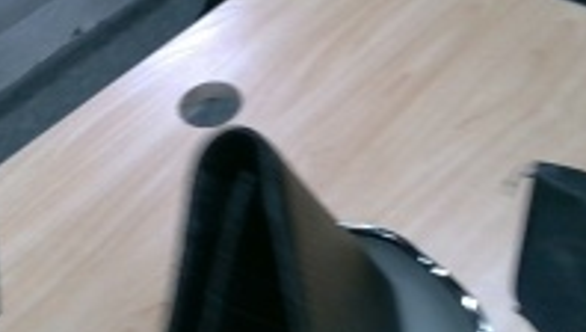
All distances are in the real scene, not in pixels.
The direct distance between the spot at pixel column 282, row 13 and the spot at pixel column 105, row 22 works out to 1.12m.
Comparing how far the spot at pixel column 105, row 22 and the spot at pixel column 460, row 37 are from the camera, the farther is the spot at pixel column 105, row 22.
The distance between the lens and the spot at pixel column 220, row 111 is 0.49m.
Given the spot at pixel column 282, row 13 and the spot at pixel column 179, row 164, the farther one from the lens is the spot at pixel column 282, row 13.
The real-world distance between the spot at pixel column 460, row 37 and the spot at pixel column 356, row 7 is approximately 0.09m.
